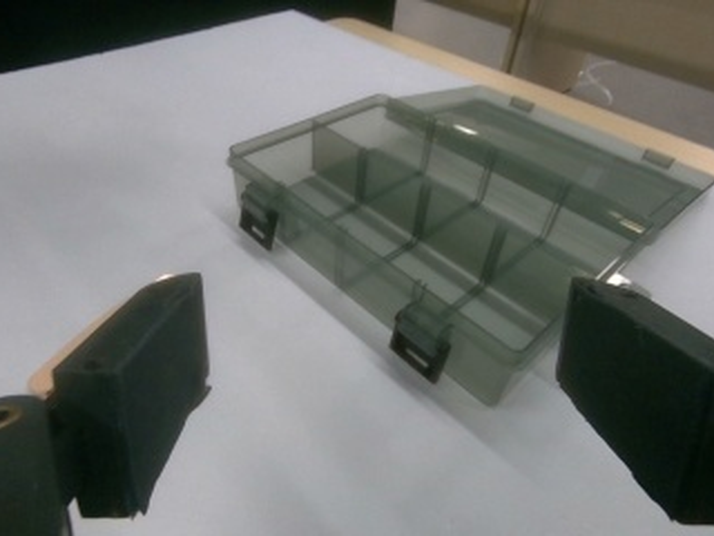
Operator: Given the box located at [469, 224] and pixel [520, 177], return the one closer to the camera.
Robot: the box located at [469, 224]
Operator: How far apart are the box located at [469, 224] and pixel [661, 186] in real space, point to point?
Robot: 179 mm
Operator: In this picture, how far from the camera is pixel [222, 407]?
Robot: 203 mm
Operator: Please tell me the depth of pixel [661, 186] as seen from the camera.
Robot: 342 mm
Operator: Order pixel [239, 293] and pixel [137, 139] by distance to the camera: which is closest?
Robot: pixel [239, 293]
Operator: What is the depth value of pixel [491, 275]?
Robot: 259 mm
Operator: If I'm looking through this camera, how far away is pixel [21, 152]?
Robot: 338 mm
